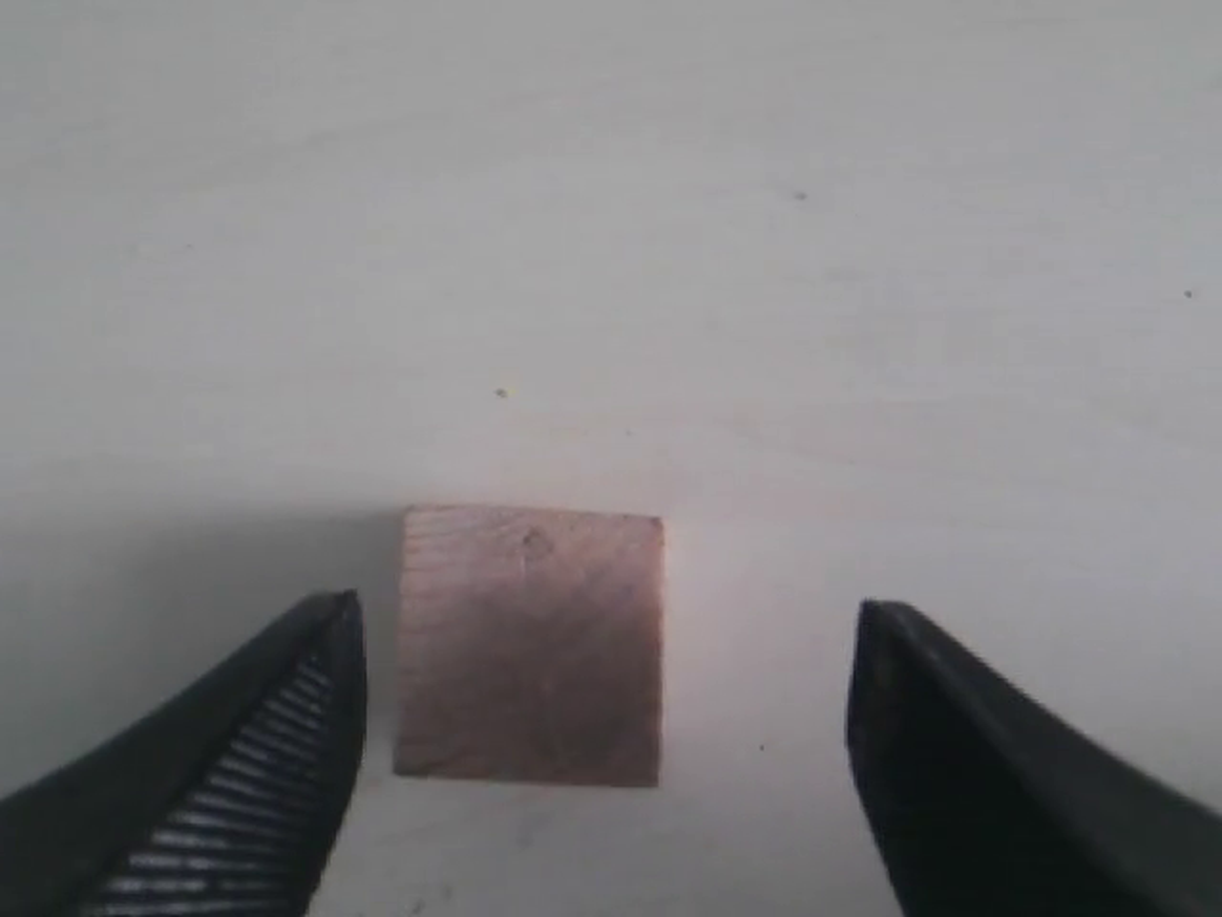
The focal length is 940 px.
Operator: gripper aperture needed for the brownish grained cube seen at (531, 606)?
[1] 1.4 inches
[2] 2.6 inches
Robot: 1
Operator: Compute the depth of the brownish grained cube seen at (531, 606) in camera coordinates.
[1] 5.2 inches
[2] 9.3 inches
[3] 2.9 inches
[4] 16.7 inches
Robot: 1
